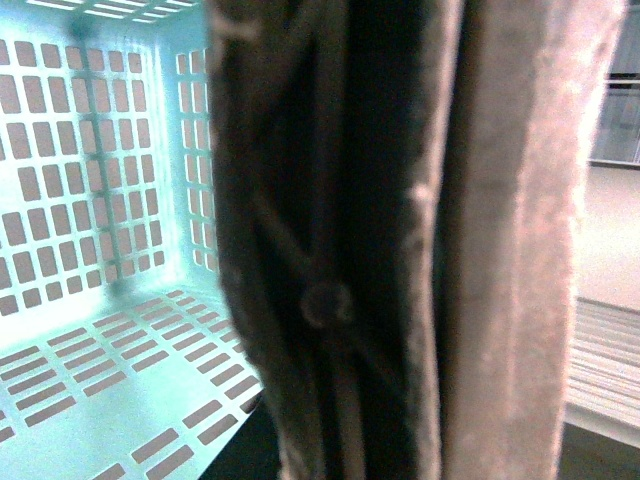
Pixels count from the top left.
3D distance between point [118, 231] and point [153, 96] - 10 centimeters
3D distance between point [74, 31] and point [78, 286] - 17 centimeters
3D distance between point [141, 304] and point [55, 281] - 6 centimeters
